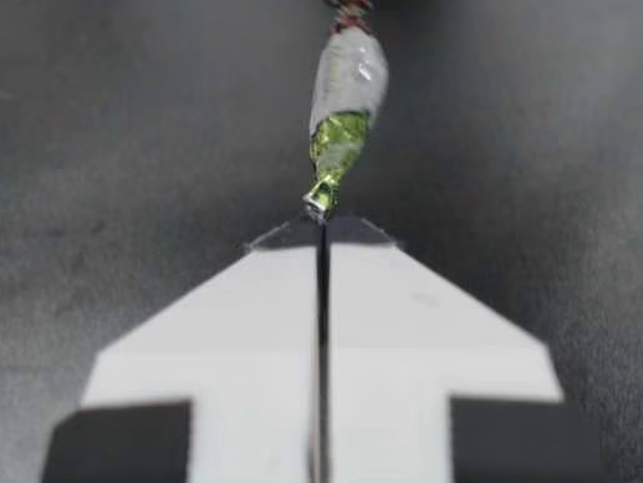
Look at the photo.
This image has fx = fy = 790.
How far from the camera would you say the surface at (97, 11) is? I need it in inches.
22 in

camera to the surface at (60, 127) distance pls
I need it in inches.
20 in

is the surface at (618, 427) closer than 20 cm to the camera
no

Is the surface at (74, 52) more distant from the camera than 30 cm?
yes

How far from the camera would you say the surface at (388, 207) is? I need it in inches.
17 in

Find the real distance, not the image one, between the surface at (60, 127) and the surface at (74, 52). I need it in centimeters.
7 cm

